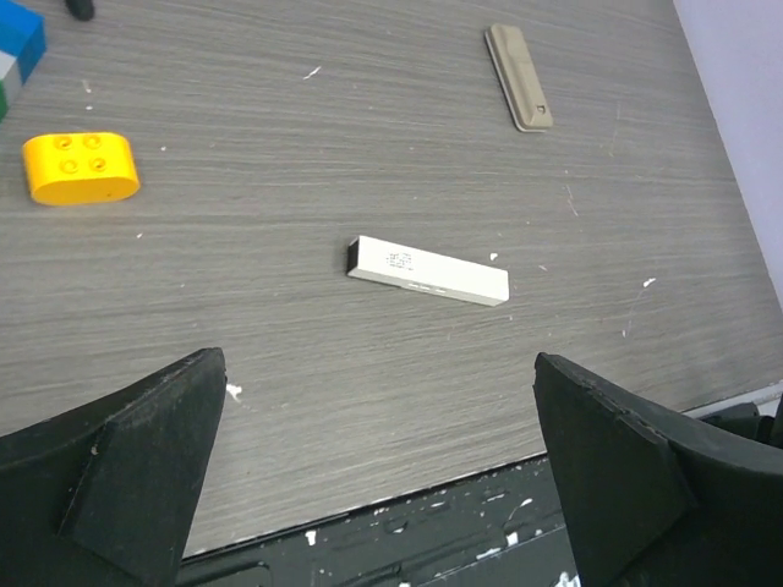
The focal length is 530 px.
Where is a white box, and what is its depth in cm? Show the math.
Location: (389, 263)
Opposite edges: (424, 291), (432, 253)
Size in the image = sqrt((432 - 424)^2 + (291 - 253)^2) = 39 px
Physical size: about 3.4 cm
Distance = focal length * physical size / size in the image = 530 * 3.4 / 39 = 46.2 cm
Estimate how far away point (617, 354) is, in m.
0.567
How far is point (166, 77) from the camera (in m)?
0.413
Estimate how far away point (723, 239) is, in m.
0.735
